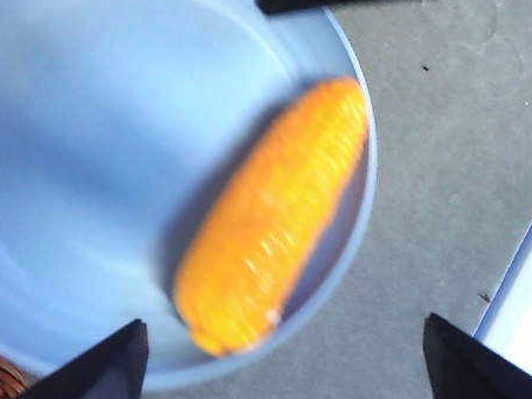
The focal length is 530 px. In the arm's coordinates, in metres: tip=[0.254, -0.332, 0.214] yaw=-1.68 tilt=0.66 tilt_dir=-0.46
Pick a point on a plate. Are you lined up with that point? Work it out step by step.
Plate: pixel (57, 155)
Spot straight below the gripper: (221, 337)
Error right in the picture ≈ -0.075 m
Error up in the picture ≈ 0.080 m
Picture right, in the arm's axes = (cos(yaw), sin(yaw)) = (cos(-1.68), sin(-1.68)) = (-0.109, -0.994)
Picture up, in the arm's axes = (-sin(yaw), cos(yaw)) = (0.994, -0.109)
Move = error right * picture right + error up * picture up = -0.075 * (-0.109, -0.994) + 0.080 * (0.994, -0.109) = (0.088, 0.066) m
New position = tip + move = (0.254, -0.332) + (0.088, 0.066) = (0.342, -0.266) m
Distance to move = sqrt(0.088^2 + 0.066^2) = 0.110 m
Lined up (within 0.02 m)? 0.110 >= 0.02, so no
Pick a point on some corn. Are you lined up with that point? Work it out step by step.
Corn: pixel (273, 221)
Spot straight below the gripper: (221, 337)
Error right in the picture ≈ 0.022 m
Error up in the picture ≈ 0.051 m
Picture right, in the arm's axes = (cos(yaw), sin(yaw)) = (cos(-1.68), sin(-1.68)) = (-0.109, -0.994)
Picture up, in the arm's axes = (-sin(yaw), cos(yaw)) = (0.994, -0.109)
Move = error right * picture right + error up * picture up = 0.022 * (-0.109, -0.994) + 0.051 * (0.994, -0.109) = (0.048, -0.027) m
New position = tip + move = (0.254, -0.332) + (0.048, -0.027) = (0.302, -0.359) m
Distance to move = sqrt(0.048^2 + (-0.027)^2) = 0.055 m
Lined up (within 0.02 m)? 0.055 >= 0.02, so no
